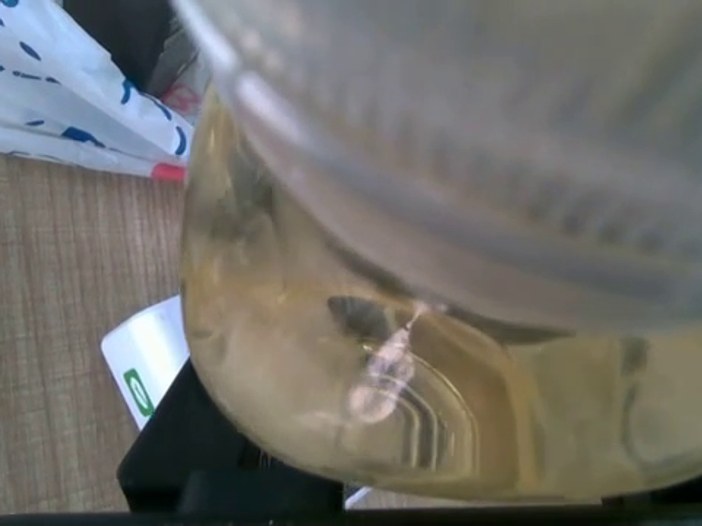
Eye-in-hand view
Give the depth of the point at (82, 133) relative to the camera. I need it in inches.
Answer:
7.9 in.
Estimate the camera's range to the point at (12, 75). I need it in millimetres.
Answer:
174 mm.
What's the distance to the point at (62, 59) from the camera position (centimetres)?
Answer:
15.5 cm.
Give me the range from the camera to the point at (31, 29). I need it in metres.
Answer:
0.147 m.
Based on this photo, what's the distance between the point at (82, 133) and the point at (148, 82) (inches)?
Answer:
1.5 in.
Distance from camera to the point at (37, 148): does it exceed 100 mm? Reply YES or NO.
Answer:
YES.
